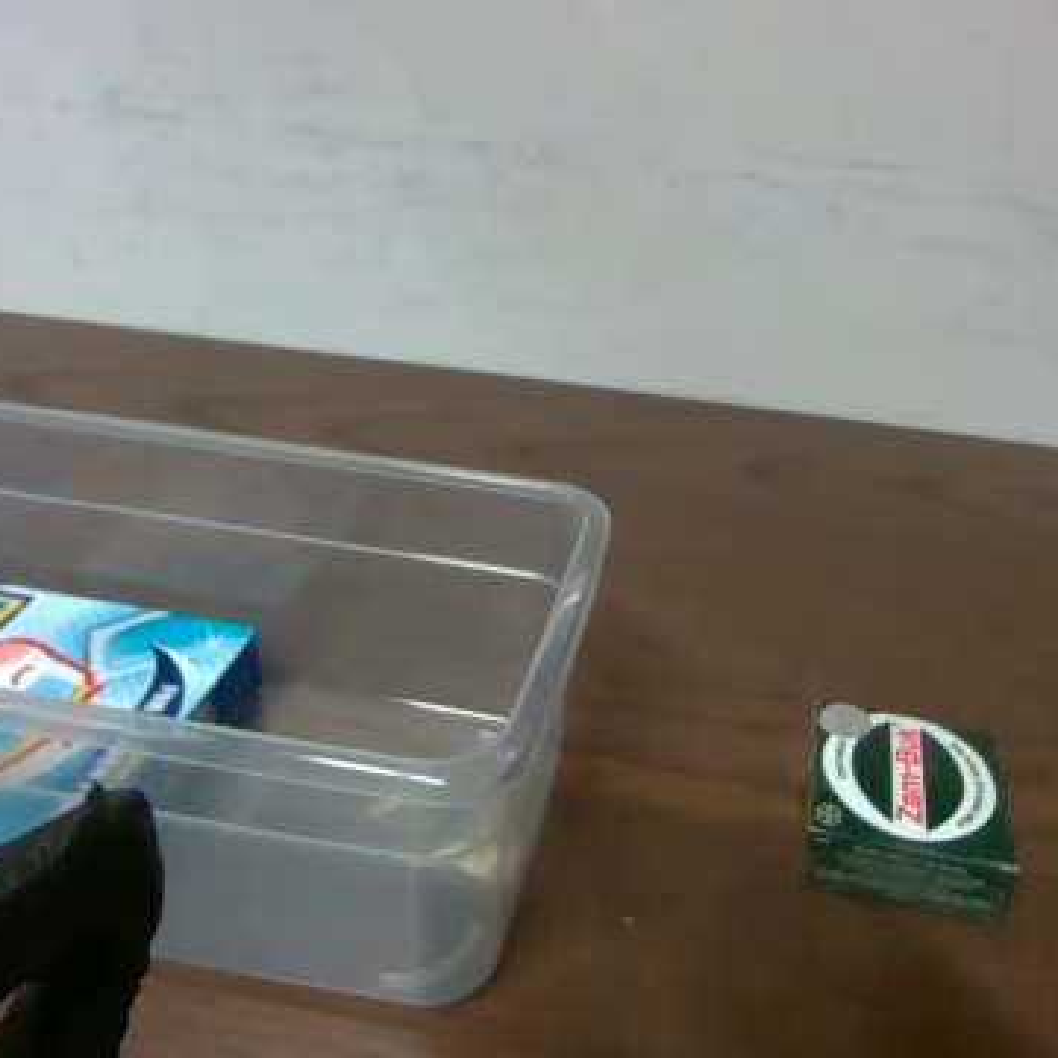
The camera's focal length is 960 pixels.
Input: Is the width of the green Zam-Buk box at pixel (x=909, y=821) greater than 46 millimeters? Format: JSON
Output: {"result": true}
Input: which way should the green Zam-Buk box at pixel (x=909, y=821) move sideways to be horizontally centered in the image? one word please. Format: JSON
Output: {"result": "left"}
